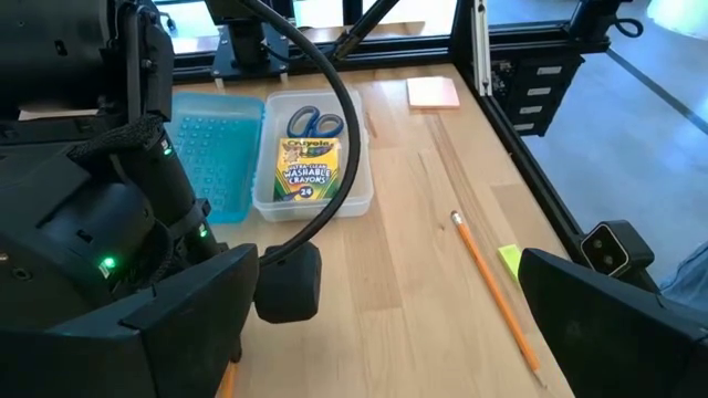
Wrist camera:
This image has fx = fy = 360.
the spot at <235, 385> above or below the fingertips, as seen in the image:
below
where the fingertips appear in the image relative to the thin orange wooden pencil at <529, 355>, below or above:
above
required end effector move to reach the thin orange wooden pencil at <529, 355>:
13.8 cm to the right / 17.4 cm down / 14.8 cm forward
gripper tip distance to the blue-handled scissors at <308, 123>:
42.8 cm
